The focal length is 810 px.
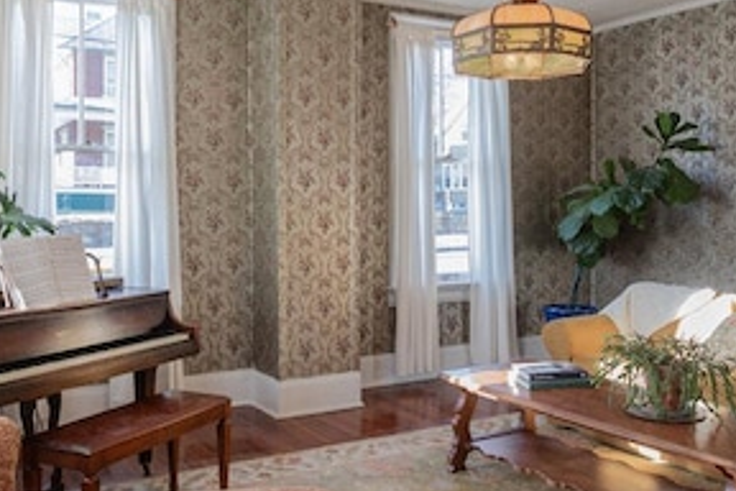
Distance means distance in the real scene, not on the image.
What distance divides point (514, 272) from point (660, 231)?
112cm

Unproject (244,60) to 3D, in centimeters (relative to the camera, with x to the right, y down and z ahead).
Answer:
(-79, -117, 509)

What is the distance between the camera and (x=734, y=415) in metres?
2.96

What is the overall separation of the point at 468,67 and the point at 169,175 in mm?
2172

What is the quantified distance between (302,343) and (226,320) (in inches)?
21.3

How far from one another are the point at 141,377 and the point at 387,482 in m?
1.23

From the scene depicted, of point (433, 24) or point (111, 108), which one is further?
point (433, 24)

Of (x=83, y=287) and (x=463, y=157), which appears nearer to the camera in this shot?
(x=83, y=287)

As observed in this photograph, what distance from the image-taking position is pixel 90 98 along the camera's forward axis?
465 centimetres

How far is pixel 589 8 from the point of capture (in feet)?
19.7

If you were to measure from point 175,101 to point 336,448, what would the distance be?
2.26 m

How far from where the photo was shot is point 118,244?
15.3 feet

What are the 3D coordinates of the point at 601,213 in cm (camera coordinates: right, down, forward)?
(164, -23, 571)

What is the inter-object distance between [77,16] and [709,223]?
4428mm

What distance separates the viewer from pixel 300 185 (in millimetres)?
4859

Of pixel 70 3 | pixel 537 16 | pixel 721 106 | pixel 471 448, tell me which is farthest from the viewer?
pixel 721 106

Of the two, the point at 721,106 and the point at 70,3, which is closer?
the point at 70,3

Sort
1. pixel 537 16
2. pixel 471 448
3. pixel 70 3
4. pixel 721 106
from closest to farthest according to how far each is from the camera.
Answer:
1. pixel 537 16
2. pixel 471 448
3. pixel 70 3
4. pixel 721 106

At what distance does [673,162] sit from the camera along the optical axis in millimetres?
5800

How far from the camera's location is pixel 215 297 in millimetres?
5054

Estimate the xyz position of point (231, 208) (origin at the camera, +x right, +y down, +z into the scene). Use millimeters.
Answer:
(-868, -235, 5087)

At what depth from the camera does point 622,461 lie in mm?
3478

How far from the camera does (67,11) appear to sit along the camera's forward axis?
4590 mm
